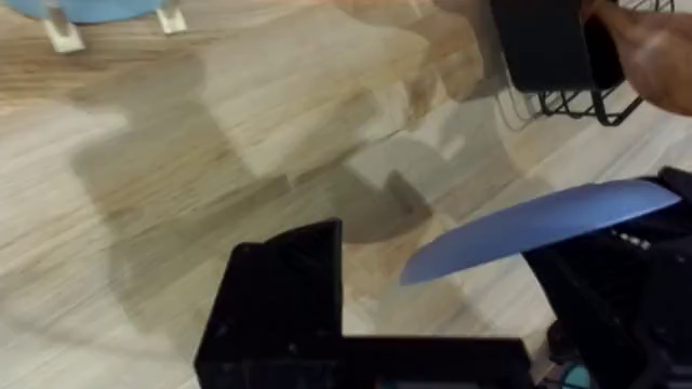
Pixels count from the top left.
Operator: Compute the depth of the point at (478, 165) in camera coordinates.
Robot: 46.0 centimetres
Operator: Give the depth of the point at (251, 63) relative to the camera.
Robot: 32.1 centimetres
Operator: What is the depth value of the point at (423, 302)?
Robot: 44.4 centimetres
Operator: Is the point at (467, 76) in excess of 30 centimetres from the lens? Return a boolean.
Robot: true
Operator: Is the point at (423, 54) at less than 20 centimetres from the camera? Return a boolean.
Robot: false
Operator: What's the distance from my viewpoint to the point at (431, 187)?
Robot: 43.0 centimetres
